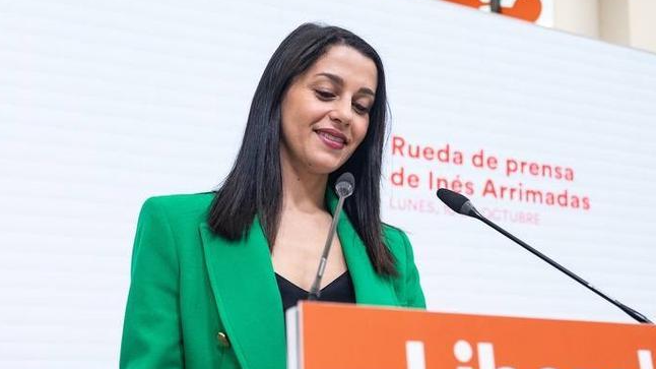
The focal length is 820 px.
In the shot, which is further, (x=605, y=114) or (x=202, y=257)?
(x=605, y=114)

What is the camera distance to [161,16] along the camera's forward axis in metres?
2.30

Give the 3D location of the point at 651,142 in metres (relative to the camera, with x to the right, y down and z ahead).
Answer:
(1.21, -0.16, 3.12)

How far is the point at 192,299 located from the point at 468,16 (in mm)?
1926

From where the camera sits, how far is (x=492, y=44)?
2.82 metres

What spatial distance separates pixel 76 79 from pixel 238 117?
46cm

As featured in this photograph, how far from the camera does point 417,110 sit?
2.66 metres

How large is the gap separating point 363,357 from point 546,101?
2375mm

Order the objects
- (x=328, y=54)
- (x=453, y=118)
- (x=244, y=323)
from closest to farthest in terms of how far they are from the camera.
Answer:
(x=244, y=323), (x=328, y=54), (x=453, y=118)

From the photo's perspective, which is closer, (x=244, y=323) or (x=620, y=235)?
(x=244, y=323)

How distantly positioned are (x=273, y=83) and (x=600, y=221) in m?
1.99

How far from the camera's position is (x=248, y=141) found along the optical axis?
1277 millimetres

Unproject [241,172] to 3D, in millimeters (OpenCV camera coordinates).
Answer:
(-131, -19, 1236)

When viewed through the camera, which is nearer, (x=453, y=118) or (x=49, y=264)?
(x=49, y=264)

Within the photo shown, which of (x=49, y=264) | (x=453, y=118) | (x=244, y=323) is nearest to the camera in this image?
(x=244, y=323)

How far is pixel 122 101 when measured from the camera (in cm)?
223

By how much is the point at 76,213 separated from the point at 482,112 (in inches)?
54.0

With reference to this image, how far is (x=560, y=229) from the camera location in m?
2.87

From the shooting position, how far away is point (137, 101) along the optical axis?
2.25 m

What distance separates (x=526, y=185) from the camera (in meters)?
2.81

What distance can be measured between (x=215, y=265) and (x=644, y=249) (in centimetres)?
232

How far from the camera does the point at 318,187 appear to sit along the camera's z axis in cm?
135

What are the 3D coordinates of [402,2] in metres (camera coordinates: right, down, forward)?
(0.24, -0.59, 2.68)
